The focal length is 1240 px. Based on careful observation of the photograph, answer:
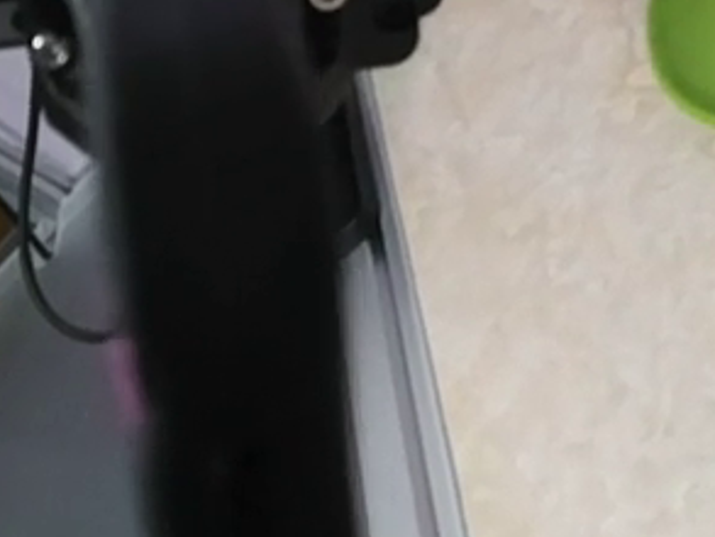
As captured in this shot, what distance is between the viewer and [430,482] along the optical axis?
0.425 metres

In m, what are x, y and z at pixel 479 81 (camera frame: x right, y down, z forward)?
(0.053, -0.080, 0.529)

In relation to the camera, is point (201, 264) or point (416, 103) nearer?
point (201, 264)

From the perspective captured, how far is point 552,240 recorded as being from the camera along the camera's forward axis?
43.9 centimetres

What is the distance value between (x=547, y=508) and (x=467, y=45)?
24.5 centimetres

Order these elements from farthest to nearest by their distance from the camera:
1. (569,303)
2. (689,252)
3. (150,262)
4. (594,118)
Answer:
(594,118), (569,303), (689,252), (150,262)

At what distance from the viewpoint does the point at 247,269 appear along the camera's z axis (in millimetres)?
59

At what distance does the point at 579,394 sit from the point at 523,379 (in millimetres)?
28

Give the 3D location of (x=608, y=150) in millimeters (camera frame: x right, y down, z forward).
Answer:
(89, -42, 437)

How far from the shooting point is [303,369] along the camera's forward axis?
0.061 meters

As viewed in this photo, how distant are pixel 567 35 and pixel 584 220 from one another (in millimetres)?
101

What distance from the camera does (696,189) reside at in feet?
1.292

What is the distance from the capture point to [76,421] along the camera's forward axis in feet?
2.185

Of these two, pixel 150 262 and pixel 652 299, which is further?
pixel 652 299

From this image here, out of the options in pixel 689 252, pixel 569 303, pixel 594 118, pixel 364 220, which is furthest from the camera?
pixel 364 220

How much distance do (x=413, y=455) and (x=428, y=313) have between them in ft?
0.200

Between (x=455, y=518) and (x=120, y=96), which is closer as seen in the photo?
(x=120, y=96)

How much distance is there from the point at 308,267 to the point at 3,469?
69.6 cm

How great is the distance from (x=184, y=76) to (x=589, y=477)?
32.6cm

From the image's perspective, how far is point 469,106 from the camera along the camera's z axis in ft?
1.721

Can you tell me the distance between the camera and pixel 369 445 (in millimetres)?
462

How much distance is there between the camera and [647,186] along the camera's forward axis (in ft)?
1.352

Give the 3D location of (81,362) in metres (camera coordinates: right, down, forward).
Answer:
(-0.157, 0.054, 0.702)
